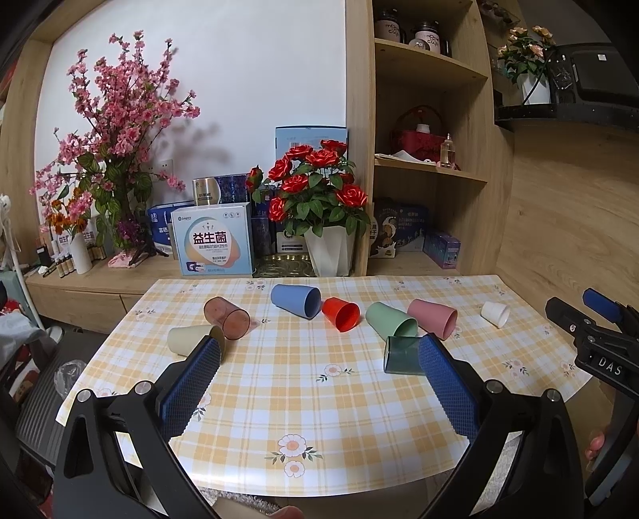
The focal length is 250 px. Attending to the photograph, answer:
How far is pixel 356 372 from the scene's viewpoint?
1.338 feet

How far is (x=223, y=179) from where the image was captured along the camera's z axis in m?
0.79

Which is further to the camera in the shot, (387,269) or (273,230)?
(273,230)

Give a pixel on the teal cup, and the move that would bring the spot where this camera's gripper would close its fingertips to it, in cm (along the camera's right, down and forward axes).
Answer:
(401,355), offset (14.0, 11.6, 24.4)

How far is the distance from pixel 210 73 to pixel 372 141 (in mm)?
801

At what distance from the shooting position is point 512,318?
1.709 ft

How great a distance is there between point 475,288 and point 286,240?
0.73 metres

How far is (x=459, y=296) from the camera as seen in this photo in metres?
0.64

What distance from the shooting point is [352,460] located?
0.25 meters

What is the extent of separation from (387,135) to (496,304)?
0.73 metres

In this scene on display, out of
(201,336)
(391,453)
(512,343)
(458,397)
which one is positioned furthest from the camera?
(512,343)

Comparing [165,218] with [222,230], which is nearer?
[222,230]

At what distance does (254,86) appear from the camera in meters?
0.79

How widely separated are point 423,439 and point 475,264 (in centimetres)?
68.8

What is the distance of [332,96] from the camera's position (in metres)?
0.83

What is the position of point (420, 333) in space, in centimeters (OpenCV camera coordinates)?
(22.6, 15.2, 49.8)

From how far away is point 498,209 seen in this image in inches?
26.47

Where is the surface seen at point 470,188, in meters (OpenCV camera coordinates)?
(0.548, -0.278, 0.733)
